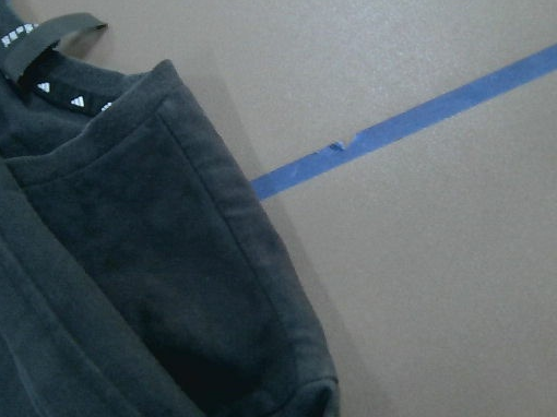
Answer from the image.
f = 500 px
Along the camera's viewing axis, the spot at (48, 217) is 207 millimetres out.
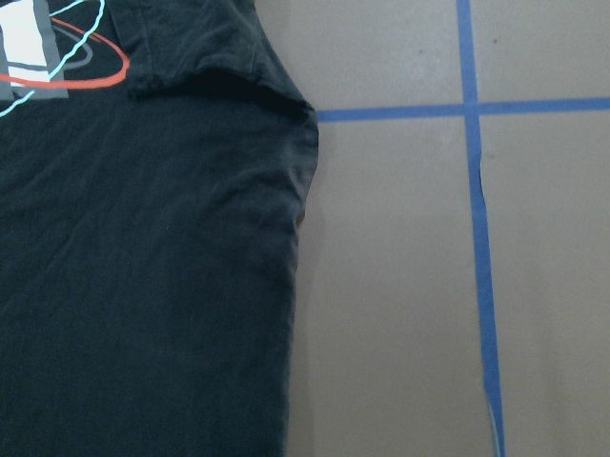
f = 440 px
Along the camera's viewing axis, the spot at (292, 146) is 324 millimetres out.
